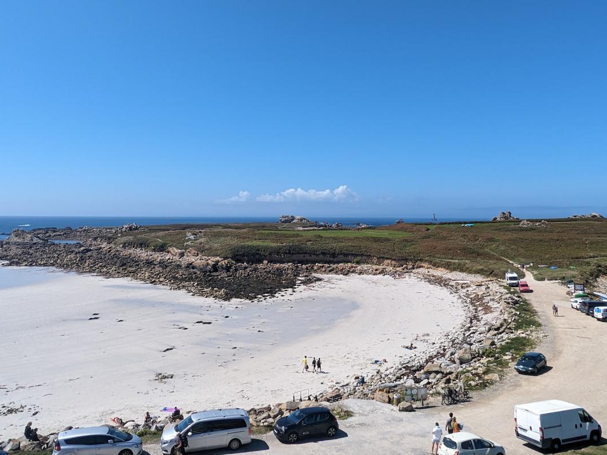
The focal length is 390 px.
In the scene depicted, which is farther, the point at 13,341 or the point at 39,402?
the point at 13,341

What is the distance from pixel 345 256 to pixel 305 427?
59954 mm

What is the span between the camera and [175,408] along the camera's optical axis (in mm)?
19847

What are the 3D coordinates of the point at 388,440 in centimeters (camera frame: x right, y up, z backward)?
(328, -835, -1555)

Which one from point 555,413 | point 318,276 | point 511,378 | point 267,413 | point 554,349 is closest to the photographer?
point 555,413

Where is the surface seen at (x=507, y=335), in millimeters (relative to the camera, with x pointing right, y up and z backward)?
(14962, -8014, -29709)

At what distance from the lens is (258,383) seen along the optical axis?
24.9 m

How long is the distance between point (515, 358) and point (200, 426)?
1976 cm

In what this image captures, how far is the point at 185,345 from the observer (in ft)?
106

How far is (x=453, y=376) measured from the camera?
2236 cm

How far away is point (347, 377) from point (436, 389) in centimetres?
630

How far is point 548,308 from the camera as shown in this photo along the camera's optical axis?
1481 inches

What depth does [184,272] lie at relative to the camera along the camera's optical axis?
2587 inches

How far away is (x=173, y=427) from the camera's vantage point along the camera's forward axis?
1516 centimetres

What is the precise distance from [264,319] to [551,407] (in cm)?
2879

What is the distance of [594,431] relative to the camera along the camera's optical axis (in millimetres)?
15054

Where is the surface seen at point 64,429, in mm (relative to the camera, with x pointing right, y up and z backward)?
(-11915, -10062, -19007)

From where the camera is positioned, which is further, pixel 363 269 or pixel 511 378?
pixel 363 269

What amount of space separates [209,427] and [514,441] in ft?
38.1

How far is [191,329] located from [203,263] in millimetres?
32879

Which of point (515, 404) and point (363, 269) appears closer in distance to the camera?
point (515, 404)

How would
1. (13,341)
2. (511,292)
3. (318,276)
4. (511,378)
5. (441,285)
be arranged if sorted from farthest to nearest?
(318,276), (441,285), (511,292), (13,341), (511,378)

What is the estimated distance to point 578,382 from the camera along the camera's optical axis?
21.0 metres
